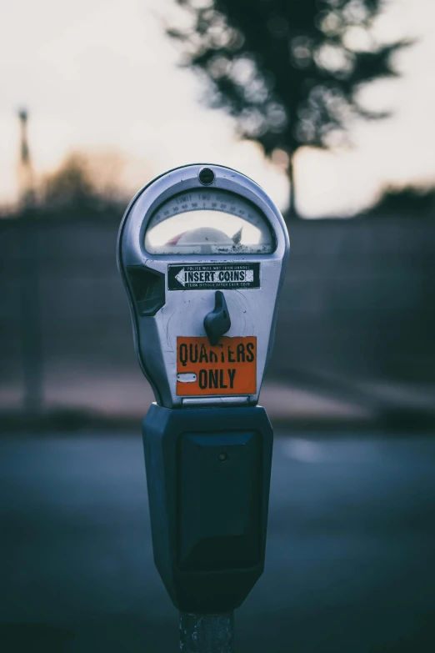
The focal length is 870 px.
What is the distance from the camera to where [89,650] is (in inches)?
121

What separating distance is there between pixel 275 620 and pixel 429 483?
242 centimetres

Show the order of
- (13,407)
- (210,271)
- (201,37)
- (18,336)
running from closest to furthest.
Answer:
(210,271)
(13,407)
(18,336)
(201,37)

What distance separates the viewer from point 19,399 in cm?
865

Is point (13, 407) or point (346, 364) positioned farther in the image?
point (346, 364)

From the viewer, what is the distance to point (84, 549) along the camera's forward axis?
4234mm

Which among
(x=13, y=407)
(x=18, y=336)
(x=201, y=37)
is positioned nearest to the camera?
(x=13, y=407)

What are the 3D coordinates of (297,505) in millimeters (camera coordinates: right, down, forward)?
(455, 1025, 4996)

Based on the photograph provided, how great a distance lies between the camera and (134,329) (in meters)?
2.19

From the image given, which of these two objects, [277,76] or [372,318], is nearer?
[372,318]

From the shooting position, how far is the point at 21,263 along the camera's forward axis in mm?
10336

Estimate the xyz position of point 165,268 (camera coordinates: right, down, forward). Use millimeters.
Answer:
(-122, -137, 2053)

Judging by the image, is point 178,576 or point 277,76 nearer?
point 178,576

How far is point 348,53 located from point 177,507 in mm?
13853

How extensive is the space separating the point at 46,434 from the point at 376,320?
5.22 meters

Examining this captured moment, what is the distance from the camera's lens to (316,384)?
381 inches

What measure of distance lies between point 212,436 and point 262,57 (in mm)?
13772

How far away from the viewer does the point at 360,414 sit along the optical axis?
7754 mm

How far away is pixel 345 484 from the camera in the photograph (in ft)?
18.0

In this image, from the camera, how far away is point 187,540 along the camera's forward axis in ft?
6.90

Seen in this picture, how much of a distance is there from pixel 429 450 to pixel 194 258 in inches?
190

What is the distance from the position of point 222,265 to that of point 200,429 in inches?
15.4

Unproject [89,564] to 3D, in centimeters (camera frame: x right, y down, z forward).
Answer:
(-59, 110, 404)
